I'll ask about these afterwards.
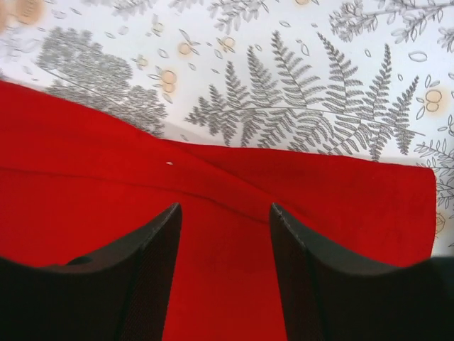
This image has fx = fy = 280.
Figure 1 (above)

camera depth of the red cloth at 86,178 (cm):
24
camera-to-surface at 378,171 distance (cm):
19
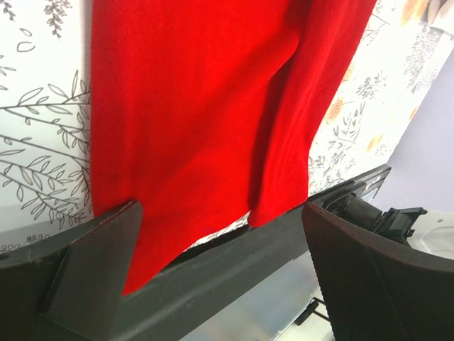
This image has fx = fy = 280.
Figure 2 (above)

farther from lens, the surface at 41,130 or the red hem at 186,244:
red hem at 186,244
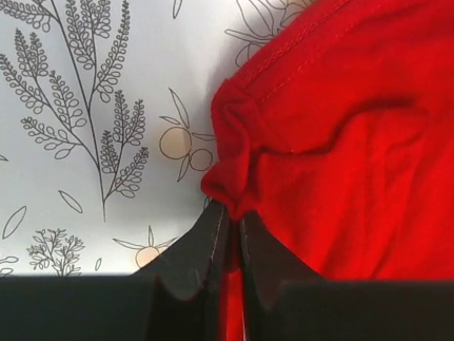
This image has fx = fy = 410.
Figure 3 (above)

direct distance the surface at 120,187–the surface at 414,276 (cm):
15
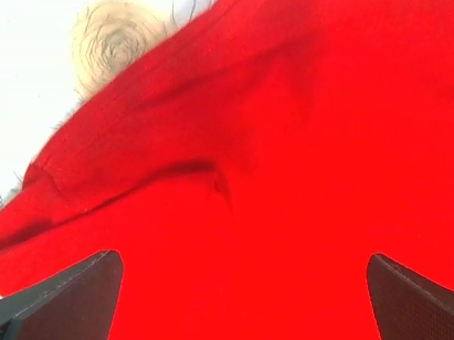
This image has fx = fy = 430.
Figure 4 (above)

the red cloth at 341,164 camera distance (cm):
19
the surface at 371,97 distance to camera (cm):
18
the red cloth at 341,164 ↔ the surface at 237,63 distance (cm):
6
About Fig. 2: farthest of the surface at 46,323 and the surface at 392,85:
surface at 392,85
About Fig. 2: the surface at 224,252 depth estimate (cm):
26
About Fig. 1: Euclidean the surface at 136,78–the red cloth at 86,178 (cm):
9
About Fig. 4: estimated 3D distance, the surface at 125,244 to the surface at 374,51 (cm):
13
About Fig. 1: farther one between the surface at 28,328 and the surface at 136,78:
surface at 136,78
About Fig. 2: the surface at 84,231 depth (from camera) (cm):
10
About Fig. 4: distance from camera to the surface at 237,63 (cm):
17
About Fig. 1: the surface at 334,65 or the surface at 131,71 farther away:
surface at 131,71
